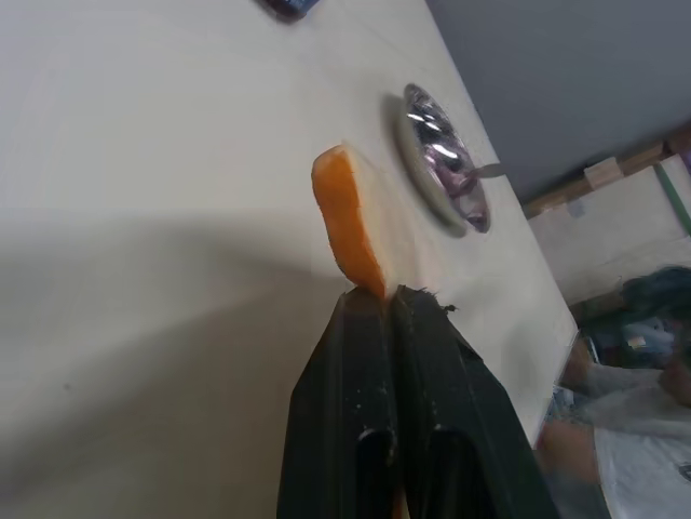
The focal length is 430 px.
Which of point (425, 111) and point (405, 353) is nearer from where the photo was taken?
point (405, 353)

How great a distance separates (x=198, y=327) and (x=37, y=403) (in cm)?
4.3

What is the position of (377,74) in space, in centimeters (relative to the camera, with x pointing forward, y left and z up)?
(36.9, -2.7, 16.4)

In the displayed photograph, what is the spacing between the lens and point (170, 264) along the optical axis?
126 mm

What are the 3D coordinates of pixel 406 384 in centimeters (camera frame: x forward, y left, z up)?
(6.7, -1.0, -1.9)

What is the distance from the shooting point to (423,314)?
0.08 metres

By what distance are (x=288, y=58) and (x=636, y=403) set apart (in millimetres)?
1025

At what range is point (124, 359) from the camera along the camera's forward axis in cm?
10.7

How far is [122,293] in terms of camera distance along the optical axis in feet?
0.37

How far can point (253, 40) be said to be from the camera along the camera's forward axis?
0.738ft

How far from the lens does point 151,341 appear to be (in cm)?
11.3

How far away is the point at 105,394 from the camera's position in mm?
101

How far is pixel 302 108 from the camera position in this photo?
0.784 feet

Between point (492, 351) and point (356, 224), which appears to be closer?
point (356, 224)

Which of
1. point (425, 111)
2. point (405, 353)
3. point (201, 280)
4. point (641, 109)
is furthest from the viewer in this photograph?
point (641, 109)

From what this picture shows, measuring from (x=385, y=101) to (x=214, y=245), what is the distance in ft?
0.88

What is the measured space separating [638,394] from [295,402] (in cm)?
111.7

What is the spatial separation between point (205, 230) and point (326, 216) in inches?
2.73

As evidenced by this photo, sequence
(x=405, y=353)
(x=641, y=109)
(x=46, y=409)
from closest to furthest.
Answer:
(x=405, y=353) → (x=46, y=409) → (x=641, y=109)

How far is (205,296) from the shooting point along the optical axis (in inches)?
5.11

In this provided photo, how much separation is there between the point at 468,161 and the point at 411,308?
370 mm

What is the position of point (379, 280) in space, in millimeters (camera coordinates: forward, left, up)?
(84, -7, -4)

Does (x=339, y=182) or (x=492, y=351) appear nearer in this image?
(x=339, y=182)
